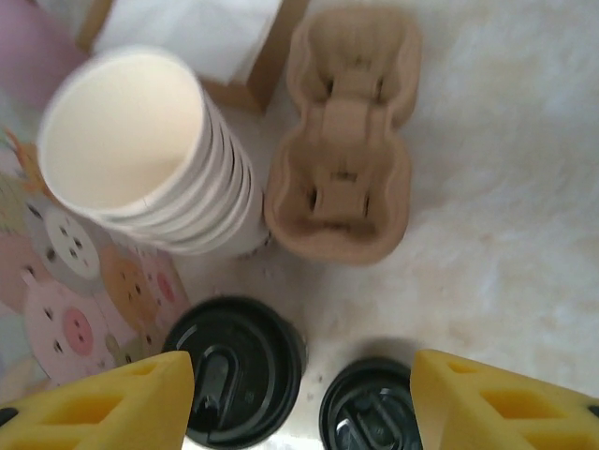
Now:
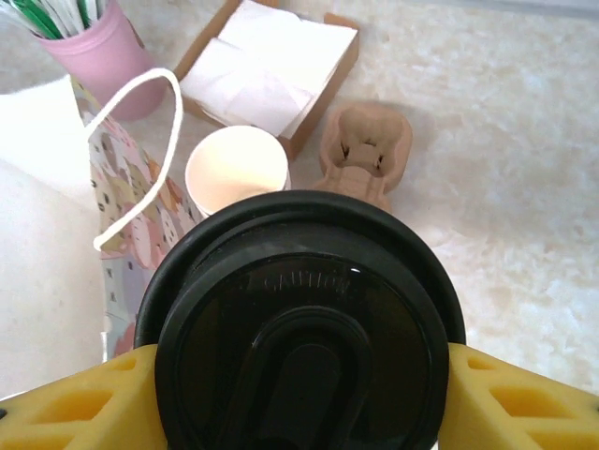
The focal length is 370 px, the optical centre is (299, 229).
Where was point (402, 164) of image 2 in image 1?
[414, 80]
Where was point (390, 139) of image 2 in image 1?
[389, 49]
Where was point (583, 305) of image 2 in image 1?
out of view
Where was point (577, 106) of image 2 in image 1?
out of view
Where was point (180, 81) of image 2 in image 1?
[96, 39]
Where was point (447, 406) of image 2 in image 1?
on the gripper
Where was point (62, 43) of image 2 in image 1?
out of view
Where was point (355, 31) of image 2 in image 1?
out of view
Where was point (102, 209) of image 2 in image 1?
out of view
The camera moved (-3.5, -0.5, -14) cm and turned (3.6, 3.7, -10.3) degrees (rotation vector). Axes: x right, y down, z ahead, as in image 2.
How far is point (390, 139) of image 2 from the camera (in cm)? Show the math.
In image 1: (389, 49)
Lens distortion: small
Corrected for the turn = (389, 49) rotated by (-3.6, -3.7, 10.3) degrees = (389, 95)
Shift in y = 95 − 139 = -44 px
Pixels from centre = 95 − 229 = -134 px
Depth = (focal length × move down − pixels from centre × move ahead) / shift = (370 × (-0.5) − (-134) × (-14)) / (-44) = (-185 − 1876) / (-44) = -2061 / (-44) = 46.8 cm
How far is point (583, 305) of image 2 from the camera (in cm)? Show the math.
In image 1: out of view, so can't triangulate
Estimated depth ≈ 43.1 cm
